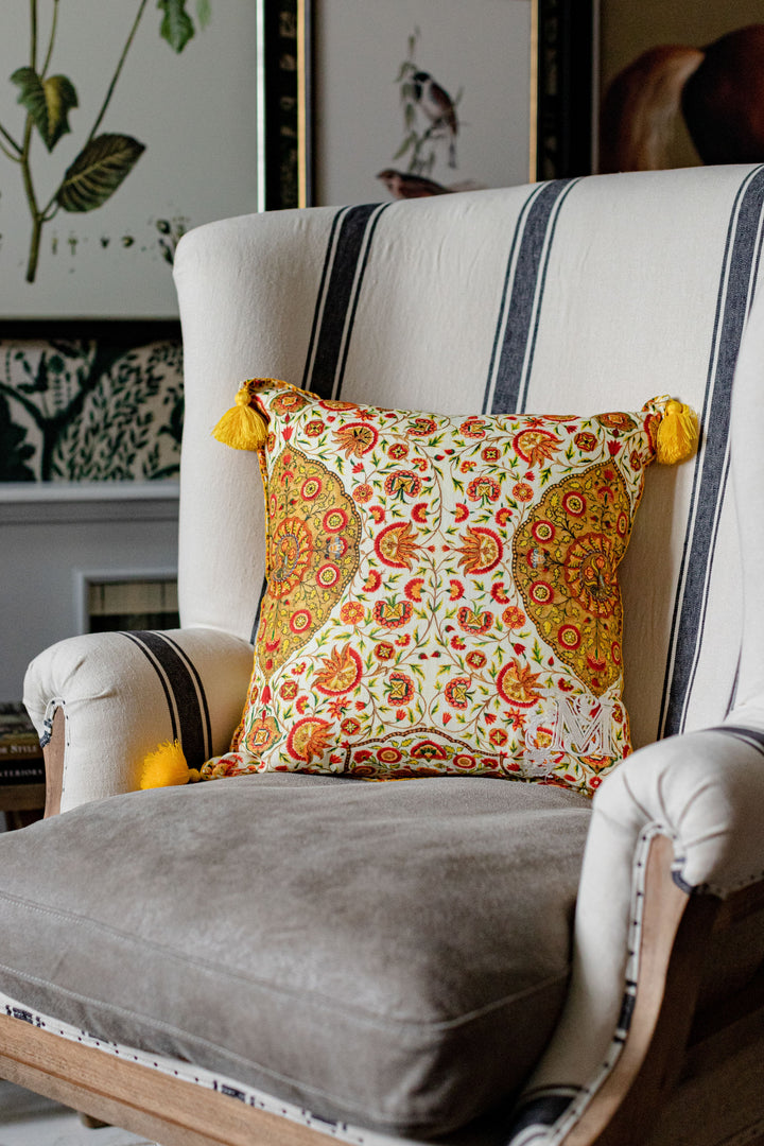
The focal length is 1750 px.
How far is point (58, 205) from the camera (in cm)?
252.3
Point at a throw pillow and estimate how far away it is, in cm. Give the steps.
Pixel: (438, 589)
Opposite edges: (202, 771), (690, 420)
Apparent size = sqrt((690 - 202)^2 + (771 - 420)^2) = 601 px
Physical size ≈ 60.0 cm
Depth = focal length * physical size / apparent size = 1750 * 60.0 / 601 = 174.7 cm
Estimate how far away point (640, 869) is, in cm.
133.3
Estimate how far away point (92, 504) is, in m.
2.588
